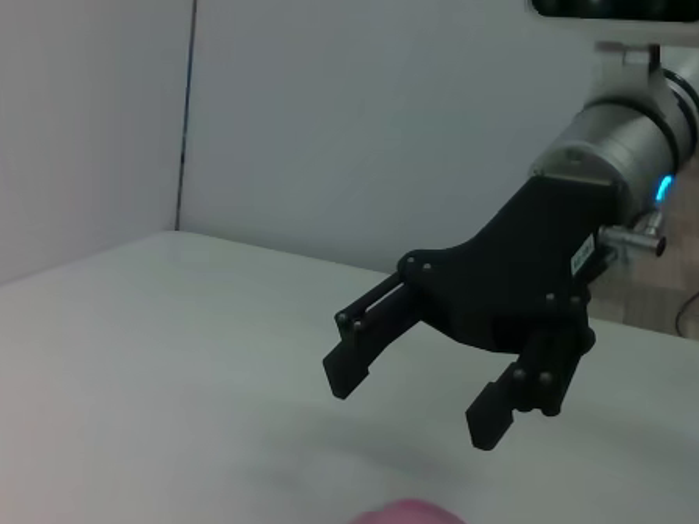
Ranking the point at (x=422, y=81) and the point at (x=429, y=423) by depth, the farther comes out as the point at (x=422, y=81).
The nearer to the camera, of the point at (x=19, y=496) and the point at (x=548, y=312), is the point at (x=548, y=312).
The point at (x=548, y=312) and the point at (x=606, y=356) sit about 34.9 centimetres from each other.
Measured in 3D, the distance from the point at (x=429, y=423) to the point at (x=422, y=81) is 36.9 centimetres.
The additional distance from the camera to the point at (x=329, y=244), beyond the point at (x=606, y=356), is 18.5 centimetres.
